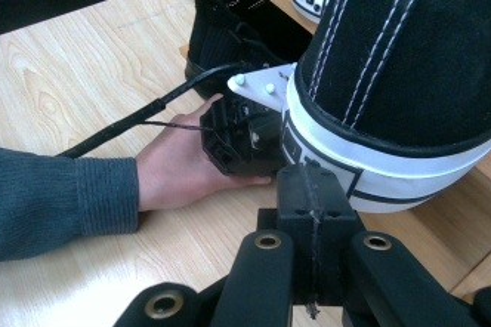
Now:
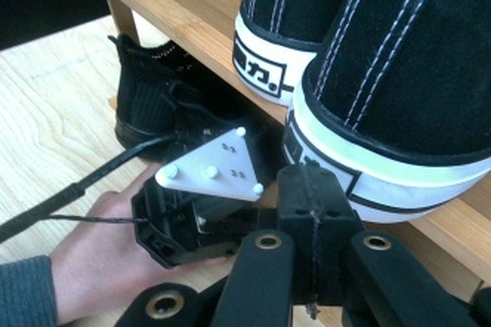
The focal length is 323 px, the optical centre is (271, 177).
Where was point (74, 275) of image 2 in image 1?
[153, 172]
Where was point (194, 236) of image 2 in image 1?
[249, 149]
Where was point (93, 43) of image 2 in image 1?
[169, 0]
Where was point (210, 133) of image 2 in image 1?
[268, 67]
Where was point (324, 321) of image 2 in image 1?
hidden
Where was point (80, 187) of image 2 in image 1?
[163, 101]
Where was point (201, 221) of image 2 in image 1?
[255, 137]
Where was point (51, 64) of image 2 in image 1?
[133, 16]
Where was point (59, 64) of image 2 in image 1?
[140, 16]
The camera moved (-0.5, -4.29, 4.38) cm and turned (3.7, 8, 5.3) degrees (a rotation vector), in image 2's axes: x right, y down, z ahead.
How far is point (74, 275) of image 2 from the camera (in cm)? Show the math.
Same point in image 1: (153, 172)
Lens distortion: small
Without the rotation = (153, 172) rotated by (-3.7, -8, -5.3) degrees = (100, 207)
Shift in y = 207 − 275 = -68 px
Pixels from centre = 207 − 177 = 30 px
Depth = (focal length × move down − pixels from centre × move ahead) / shift = (323 × (-4.29) − 30 × 4.38) / (-68) = (-1385.67 − 131.4) / (-68) = -1517.07 / (-68) = 22.3 cm
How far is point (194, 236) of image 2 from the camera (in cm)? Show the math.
Same point in image 1: (249, 149)
Lens distortion: small
Without the rotation = (249, 149) rotated by (-3.7, -8, -5.3) degrees = (202, 174)
Shift in y = 174 − 236 = -62 px
Pixels from centre = 174 − 177 = -3 px
Depth = (focal length × move down − pixels from centre × move ahead) / shift = (323 × (-4.29) − (-3) × 4.38) / (-62) = (-1385.67 − (-13.14)) / (-62) = -1372.53 / (-62) = 22.1 cm
